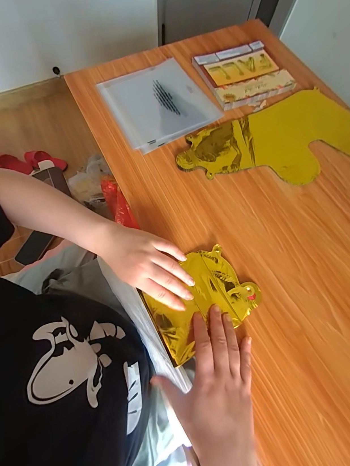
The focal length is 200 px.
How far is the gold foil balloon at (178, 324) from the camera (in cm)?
31.4
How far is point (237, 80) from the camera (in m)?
0.463
